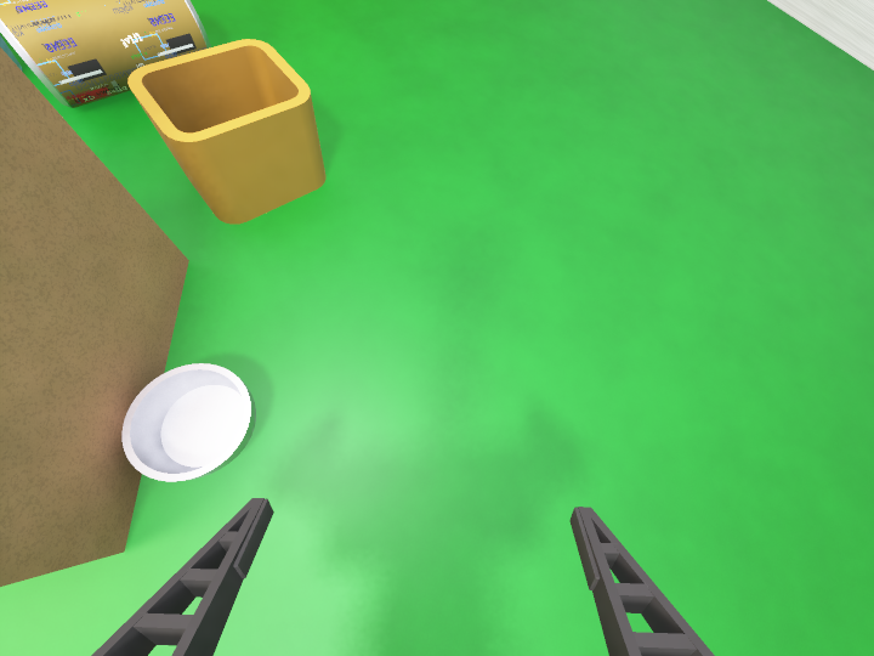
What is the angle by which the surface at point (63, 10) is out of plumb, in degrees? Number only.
61

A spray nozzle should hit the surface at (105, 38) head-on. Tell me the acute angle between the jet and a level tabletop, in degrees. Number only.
28

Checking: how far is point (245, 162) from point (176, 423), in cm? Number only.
16.9

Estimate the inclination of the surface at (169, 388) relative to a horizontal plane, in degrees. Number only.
82

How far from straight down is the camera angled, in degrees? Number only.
25

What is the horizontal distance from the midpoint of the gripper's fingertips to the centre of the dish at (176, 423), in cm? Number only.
12.3

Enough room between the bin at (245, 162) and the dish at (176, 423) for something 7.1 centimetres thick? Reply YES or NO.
YES

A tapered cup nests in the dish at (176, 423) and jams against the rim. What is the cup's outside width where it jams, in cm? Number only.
5.4

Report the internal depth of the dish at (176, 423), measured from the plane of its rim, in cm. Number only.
2.0

